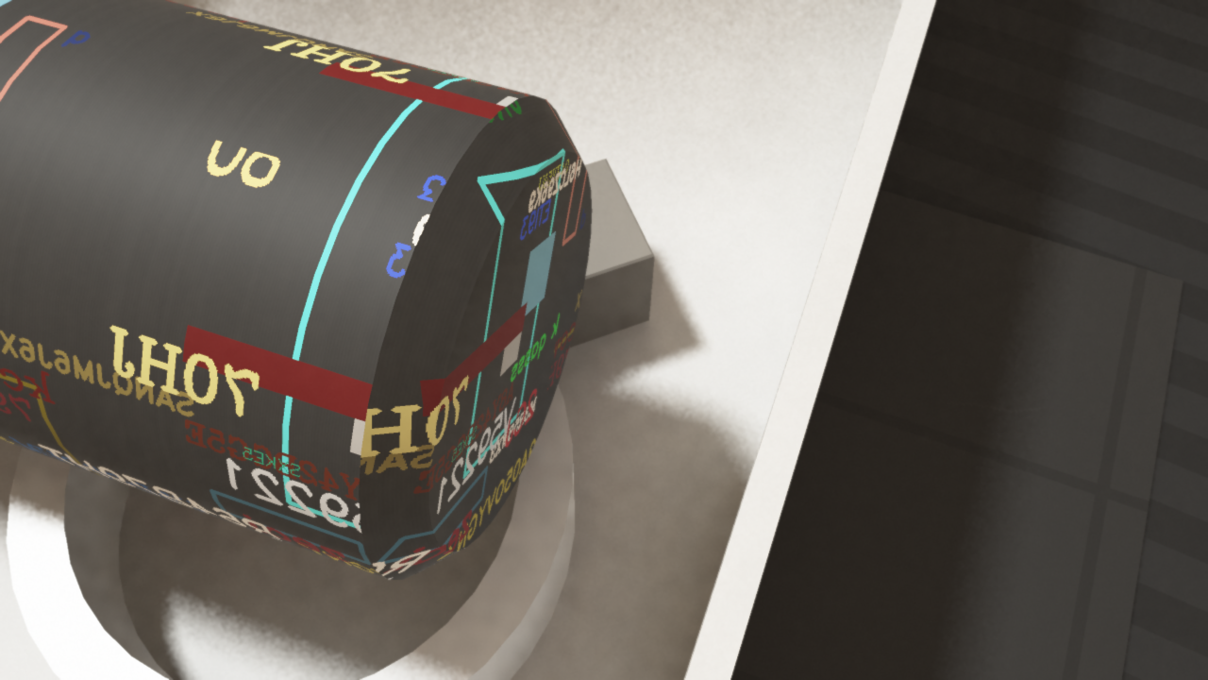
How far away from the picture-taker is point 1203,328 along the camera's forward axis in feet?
0.77

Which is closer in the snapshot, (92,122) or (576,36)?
(92,122)

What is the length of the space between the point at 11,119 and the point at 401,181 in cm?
5.0

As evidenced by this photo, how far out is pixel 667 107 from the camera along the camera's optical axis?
256mm

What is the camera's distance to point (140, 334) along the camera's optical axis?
0.426 feet

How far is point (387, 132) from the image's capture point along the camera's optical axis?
0.13 m

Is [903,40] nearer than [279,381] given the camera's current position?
No

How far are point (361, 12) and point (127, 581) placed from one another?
5.63 inches

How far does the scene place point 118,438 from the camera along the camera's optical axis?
13.9cm

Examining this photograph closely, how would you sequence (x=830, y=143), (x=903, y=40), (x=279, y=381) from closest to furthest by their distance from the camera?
(x=279, y=381) → (x=903, y=40) → (x=830, y=143)

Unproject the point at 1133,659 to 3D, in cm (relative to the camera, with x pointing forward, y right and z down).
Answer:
(20.1, 9.6, 5.8)

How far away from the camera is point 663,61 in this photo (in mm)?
263

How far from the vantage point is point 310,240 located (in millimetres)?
126

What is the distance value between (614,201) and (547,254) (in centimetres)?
6.1

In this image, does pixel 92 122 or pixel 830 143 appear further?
pixel 830 143

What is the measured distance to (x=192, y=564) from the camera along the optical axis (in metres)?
0.20

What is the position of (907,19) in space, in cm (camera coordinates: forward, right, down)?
(17.2, 4.7, -5.0)

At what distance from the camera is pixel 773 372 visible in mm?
224

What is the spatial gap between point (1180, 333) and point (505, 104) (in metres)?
0.17

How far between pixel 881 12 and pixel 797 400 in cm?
16.2

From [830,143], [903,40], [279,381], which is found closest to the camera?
[279,381]

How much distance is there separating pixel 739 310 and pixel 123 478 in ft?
0.41

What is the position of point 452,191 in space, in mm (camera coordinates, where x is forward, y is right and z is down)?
(127, -17, -17)
